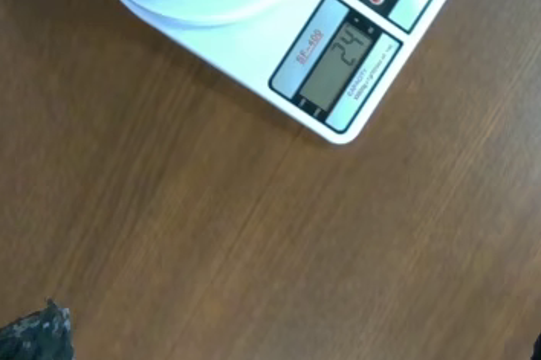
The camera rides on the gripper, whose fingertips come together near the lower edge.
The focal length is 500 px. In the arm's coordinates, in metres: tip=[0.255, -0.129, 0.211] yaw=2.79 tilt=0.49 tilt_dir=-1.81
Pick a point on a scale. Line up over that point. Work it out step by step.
Scale: pixel (306, 20)
Going straight down, the gripper lands at: (328, 231)
Offset right in the image ~ -0.014 m
Offset up in the image ~ 0.127 m
Image right, in the arm's axes = (cos(yaw), sin(yaw)) = (cos(2.79), sin(2.79)) = (-0.939, 0.344)
Image up, in the arm's axes = (-sin(yaw), cos(yaw)) = (-0.344, -0.939)
Move = offset right * image right + offset up * image up = -0.014 * (-0.939, 0.344) + 0.127 * (-0.344, -0.939) = (-0.031, -0.124) m
New position = tip + move = (0.255, -0.129) + (-0.031, -0.124) = (0.224, -0.253) m
Length of the move = sqrt((-0.031)**2 + (-0.124)**2) = 0.128 m
Lined up to begin with (within 0.02 m)? 0.128 >= 0.02, so no
